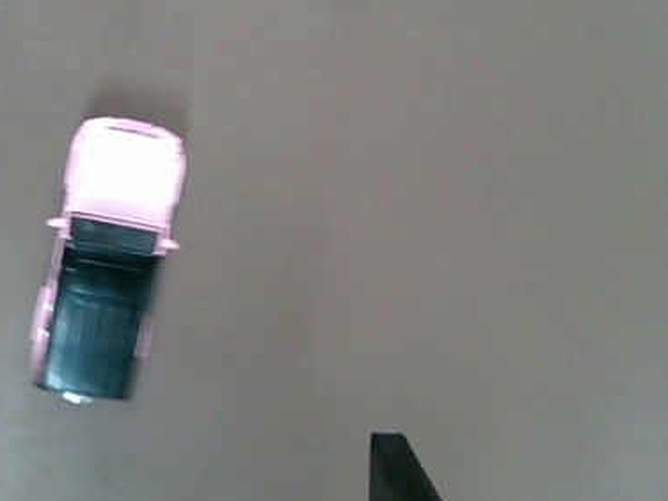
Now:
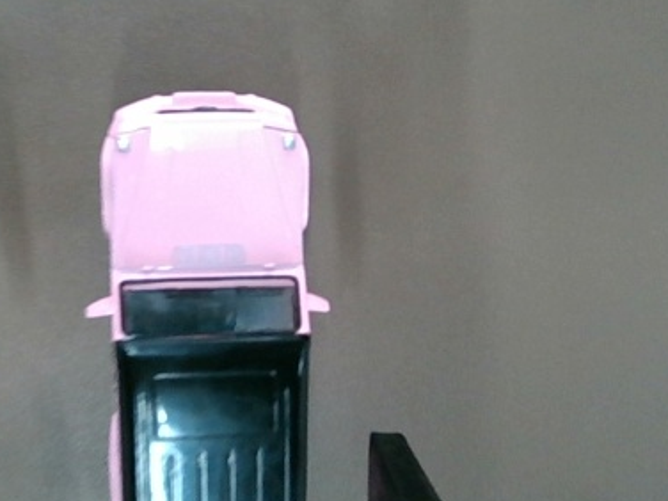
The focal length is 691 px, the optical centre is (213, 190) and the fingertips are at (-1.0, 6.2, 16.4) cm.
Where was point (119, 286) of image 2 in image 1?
[70, 213]
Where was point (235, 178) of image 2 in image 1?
[141, 170]
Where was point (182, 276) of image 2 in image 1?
[103, 215]
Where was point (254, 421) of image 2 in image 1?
[124, 294]
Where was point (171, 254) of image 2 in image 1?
[99, 203]
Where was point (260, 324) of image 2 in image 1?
[137, 246]
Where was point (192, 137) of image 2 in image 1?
[124, 145]
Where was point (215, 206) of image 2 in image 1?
[128, 183]
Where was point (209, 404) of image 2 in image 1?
[103, 280]
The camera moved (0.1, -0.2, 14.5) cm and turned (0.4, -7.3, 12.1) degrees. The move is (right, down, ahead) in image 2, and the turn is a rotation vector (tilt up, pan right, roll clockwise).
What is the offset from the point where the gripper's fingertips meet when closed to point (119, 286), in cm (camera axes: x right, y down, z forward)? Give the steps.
Match in image 1: (70, 213)
Lens distortion: small
With the camera's turn undone = (70, 213) rotated by (-0.4, 7.3, -12.1) degrees = (168, 237)
Shift in x = 168 − 119 = 49 px
Pixels from centre = 168 − 213 = -45 px
Depth = (focal length × move right − pixels from centre × move ahead) / shift = (691 × 0.1 − (-45) × 14.5) / 49 = (69.1 − (-652.5)) / 49 = 721.6 / 49 = 14.7 cm
Right of the camera = (x − centre x) × depth / focal length = (119 − 213) × 14.7 / 691 = -2.0 cm
Down from the camera = (y − centre y) × depth / focal length = (286 − 190) × 14.7 / 691 = 2.0 cm
From the fingertips = (right, down, depth) − fingertips = (-2.0, 2.0, 14.7) − (-1.0, 6.2, 16.4) = (-1.0, -4.2, -1.7) cm
Between the fingers? no
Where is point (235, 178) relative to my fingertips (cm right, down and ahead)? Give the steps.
Match in image 1: (141, 170)
Lens distortion: small
With the camera's turn undone = (141, 170) rotated by (-0.4, 7.3, -12.1) degrees = (227, 181)
Shift in x = 227 − 235 = -8 px, too small to triangulate
Estimated depth ≈ 15.9 cm
Right of the camera = (x − centre x) × depth / focal length = (235 − 213) × 15.9 / 691 = 0.5 cm
Down from the camera = (y − centre y) × depth / focal length = (178 − 190) × 15.9 / 691 = -0.3 cm
From the fingertips = (right, down, depth) − fingertips = (0.5, -0.3, 15.9) − (-1.0, 6.2, 16.4) = (1.5, -6.5, -0.5) cm
Between the fingers? no
